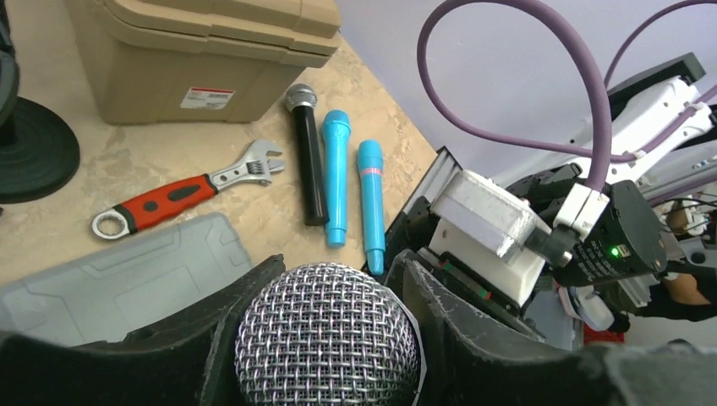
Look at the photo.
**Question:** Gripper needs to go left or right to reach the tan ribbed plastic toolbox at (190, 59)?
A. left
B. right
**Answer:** A.

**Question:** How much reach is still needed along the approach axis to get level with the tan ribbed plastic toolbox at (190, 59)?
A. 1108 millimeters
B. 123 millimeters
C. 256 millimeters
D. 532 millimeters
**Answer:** C.

